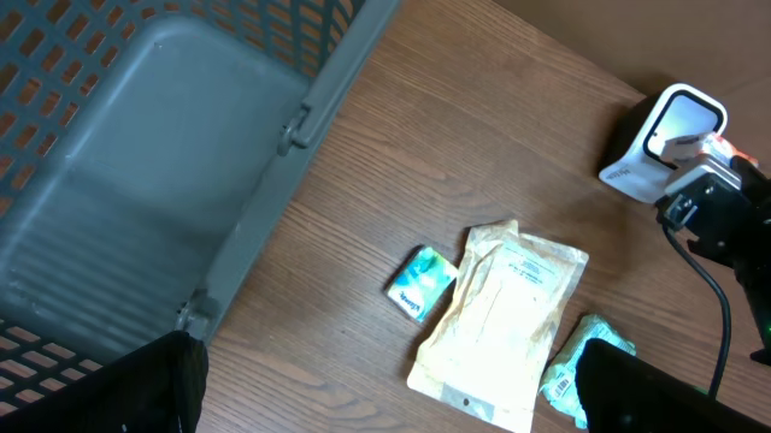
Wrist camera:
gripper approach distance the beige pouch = 0.254 metres.
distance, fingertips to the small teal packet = 0.349 metres.
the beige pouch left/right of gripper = Right.
